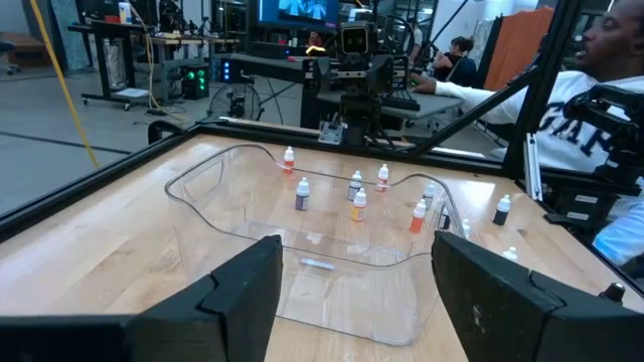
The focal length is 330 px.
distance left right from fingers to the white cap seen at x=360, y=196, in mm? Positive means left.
-43
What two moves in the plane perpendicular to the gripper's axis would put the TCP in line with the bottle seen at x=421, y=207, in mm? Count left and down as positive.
[-131, 142]
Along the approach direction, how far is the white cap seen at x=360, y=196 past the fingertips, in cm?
37
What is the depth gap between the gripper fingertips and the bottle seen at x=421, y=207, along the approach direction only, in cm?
35
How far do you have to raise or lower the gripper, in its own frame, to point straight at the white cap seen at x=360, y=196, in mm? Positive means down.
132
